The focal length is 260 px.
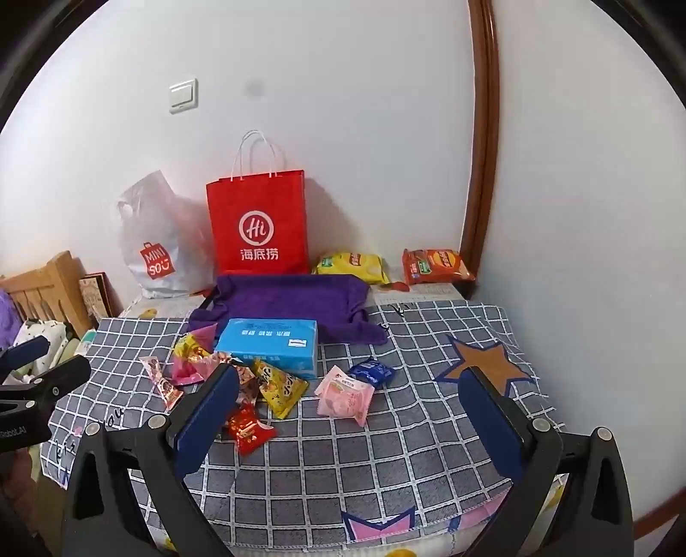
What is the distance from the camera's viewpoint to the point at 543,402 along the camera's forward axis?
0.322 m

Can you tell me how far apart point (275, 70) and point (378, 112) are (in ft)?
0.923

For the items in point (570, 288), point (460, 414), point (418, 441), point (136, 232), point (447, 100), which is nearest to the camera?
point (418, 441)

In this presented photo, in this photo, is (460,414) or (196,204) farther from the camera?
(196,204)

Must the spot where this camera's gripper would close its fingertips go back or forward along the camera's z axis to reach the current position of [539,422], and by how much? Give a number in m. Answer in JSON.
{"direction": "back", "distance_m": 0.069}

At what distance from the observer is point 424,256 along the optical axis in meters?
0.703

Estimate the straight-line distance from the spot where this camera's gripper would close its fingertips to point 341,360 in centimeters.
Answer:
30.8

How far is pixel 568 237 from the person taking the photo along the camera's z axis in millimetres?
359

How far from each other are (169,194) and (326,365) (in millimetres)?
528

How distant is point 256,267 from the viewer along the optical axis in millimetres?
616

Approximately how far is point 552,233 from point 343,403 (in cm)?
49.8

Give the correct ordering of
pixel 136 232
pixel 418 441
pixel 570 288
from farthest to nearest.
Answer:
pixel 136 232 > pixel 570 288 > pixel 418 441

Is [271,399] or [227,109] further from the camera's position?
[227,109]

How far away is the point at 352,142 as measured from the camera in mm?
579

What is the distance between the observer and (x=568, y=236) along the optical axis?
1.181ft

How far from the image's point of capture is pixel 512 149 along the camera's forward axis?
1.576 feet

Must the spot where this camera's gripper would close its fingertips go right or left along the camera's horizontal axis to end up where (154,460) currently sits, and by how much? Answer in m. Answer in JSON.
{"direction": "left", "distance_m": 0.052}

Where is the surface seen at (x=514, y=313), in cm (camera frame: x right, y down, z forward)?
(40.5, 5.3, 55.2)

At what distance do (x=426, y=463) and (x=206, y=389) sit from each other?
0.936 ft

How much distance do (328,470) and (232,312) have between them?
0.389m

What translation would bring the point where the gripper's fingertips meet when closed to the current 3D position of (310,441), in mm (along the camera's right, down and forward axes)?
(-48, 147, 156)

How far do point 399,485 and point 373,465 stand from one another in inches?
1.63

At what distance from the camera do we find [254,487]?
23.0 centimetres

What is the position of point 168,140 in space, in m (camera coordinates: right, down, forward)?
(-0.481, -0.405, 0.499)

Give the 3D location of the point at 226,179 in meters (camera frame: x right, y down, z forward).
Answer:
(-0.309, -0.285, 0.576)

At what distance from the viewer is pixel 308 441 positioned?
0.937 feet

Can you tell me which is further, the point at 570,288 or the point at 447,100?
the point at 447,100
